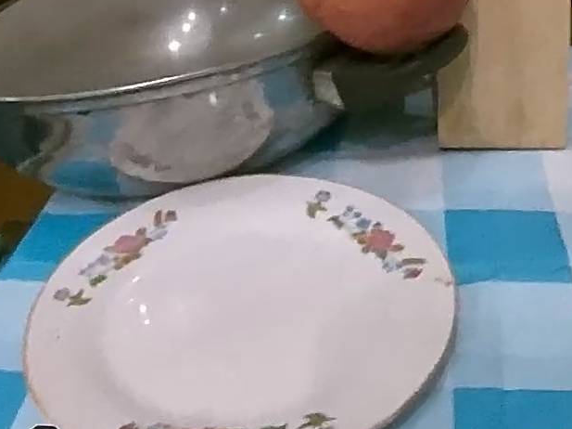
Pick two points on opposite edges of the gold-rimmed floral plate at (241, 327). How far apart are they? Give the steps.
Physical span ≈ 16.9 cm
Edge pixels: (25, 377), (454, 281)
Span in pixels = √((454 − 25)² + (377 − 281)²) = 440 px
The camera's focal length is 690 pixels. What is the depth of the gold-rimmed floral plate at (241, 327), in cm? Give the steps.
Distance from the camera = focal length × physical span ÷ span in pixels = 690 × 16.9 ÷ 440 = 26.5 cm
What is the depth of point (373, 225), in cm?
30.2
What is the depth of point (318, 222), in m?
0.312
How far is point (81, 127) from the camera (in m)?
0.298
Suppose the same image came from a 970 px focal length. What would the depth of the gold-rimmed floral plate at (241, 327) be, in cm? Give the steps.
Distance from the camera = focal length × physical span ÷ span in pixels = 970 × 16.9 ÷ 440 = 37.3 cm
